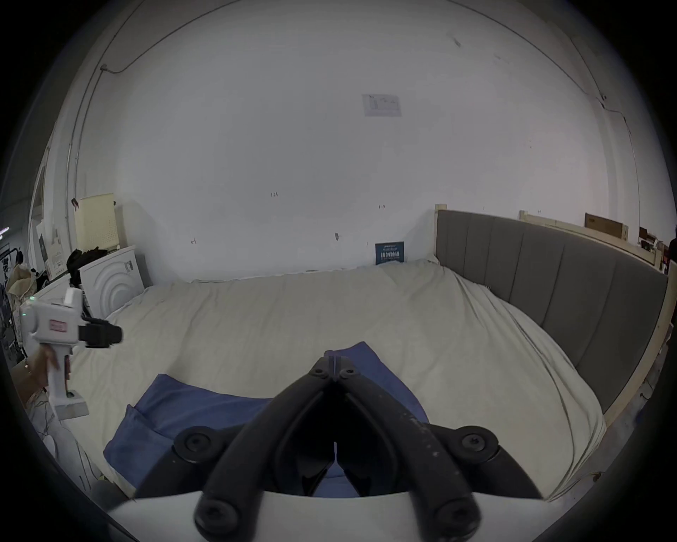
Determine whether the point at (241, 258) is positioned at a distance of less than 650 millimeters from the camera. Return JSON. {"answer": false}
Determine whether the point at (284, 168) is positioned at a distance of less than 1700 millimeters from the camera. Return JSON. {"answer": true}
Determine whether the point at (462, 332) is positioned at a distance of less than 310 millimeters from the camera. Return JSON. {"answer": false}
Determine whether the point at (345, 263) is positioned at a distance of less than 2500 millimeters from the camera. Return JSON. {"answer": true}
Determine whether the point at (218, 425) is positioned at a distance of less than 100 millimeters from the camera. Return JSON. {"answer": false}
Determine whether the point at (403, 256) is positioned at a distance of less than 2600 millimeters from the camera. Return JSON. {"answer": true}
